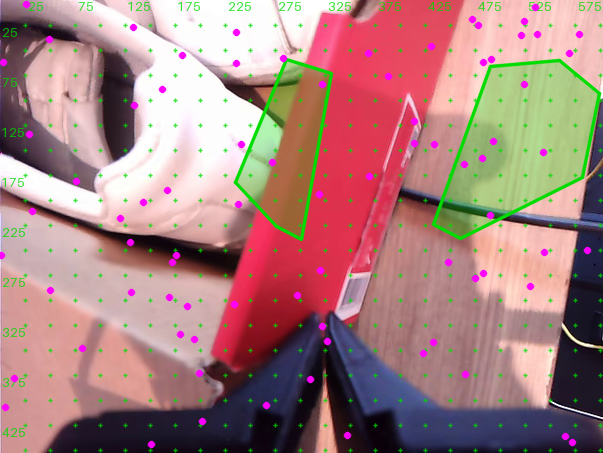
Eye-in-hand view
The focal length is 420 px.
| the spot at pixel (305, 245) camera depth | 0.109 m |
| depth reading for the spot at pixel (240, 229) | 0.174 m |
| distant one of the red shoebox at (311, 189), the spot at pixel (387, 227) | The spot at pixel (387, 227) |
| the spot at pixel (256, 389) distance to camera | 0.087 m |
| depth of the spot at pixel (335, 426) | 0.110 m |
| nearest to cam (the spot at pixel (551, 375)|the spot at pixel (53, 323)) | The spot at pixel (53, 323) |
